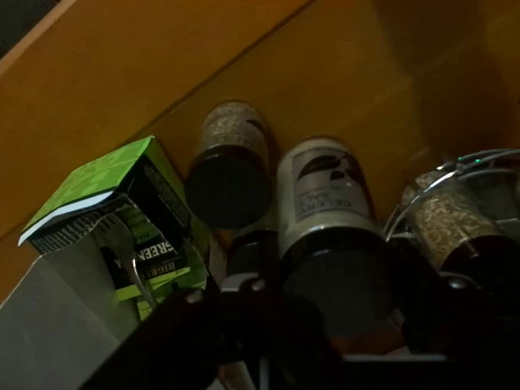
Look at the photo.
What's the container seen at (229, 182)'s width?
A: 0.8 inches B: 1.5 inches
Answer: B
